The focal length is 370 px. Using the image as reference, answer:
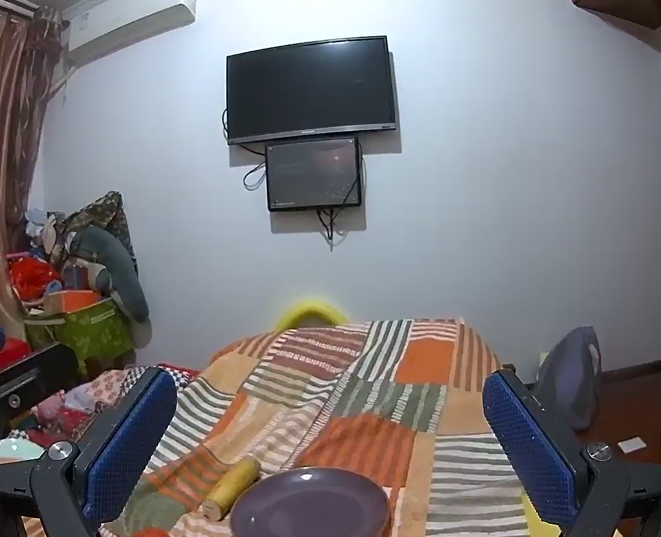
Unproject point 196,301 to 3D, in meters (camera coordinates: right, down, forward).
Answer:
(-0.653, 0.161, 1.707)

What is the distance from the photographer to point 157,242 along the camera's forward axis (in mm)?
1687

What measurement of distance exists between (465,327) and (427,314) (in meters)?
0.682

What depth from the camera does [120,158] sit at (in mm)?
1649

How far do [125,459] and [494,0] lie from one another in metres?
2.019

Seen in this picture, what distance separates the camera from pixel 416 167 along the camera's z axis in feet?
4.887

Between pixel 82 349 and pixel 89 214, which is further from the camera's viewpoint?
pixel 89 214

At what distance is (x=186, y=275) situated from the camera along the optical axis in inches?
66.69

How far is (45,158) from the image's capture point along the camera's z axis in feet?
5.623

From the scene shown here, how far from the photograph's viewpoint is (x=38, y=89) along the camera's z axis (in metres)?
1.488

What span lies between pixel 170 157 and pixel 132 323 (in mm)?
905

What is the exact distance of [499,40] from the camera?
1338 mm

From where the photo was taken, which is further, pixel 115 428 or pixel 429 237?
pixel 429 237

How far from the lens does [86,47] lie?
149.4 centimetres

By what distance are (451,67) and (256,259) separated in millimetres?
1247

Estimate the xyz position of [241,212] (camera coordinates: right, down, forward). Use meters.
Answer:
(-0.401, -0.253, 1.615)

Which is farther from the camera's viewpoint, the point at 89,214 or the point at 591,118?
the point at 89,214

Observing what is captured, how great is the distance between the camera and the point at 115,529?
0.315 metres

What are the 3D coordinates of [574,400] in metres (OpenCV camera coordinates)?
(1.019, 0.546, 1.204)

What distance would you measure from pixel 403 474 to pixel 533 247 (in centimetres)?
136.5

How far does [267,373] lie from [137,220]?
4.447 ft
